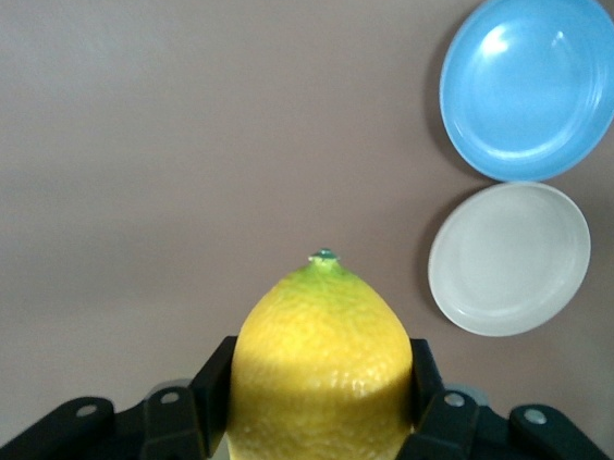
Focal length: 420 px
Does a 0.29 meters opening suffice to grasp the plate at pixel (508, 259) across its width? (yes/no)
yes
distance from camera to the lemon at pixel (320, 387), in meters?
0.107 meters
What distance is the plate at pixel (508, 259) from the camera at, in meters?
0.506 meters
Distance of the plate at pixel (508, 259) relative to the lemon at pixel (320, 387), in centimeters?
44.6 centimeters
